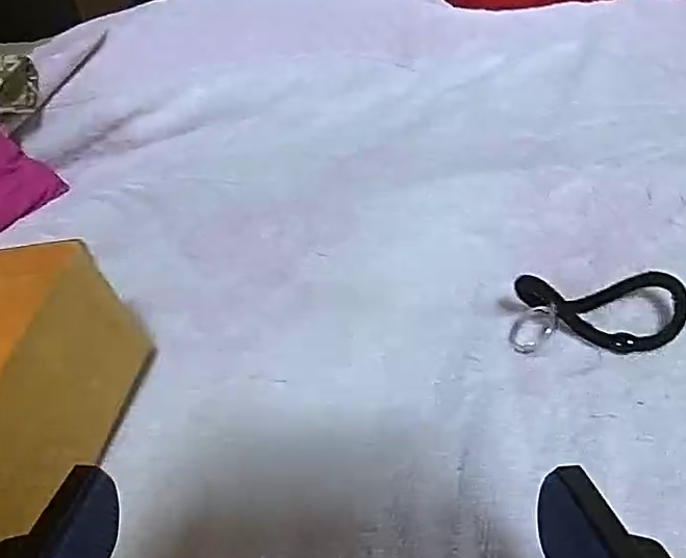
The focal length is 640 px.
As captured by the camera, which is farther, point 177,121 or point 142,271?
point 177,121

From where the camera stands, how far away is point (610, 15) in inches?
20.17

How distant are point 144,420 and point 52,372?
0.169ft

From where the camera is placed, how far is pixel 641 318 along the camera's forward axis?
22.5 cm

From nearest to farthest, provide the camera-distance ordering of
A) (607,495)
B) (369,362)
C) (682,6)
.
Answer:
(607,495), (369,362), (682,6)

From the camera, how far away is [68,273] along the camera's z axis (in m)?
0.23

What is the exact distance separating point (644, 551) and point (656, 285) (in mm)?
174

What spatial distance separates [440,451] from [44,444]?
14.0cm

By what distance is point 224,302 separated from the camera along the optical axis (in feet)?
1.00

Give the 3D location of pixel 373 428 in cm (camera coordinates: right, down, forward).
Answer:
(1.1, 5.3, 22.2)

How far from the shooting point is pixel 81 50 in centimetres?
60.9

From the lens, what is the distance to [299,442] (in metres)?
0.23

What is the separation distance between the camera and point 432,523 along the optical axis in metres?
0.18

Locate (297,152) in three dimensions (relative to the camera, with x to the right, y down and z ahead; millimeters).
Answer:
(-30, -85, 425)

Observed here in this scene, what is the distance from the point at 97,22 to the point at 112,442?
0.61 meters

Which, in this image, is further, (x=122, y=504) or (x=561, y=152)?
(x=561, y=152)

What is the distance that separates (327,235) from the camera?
0.33 m
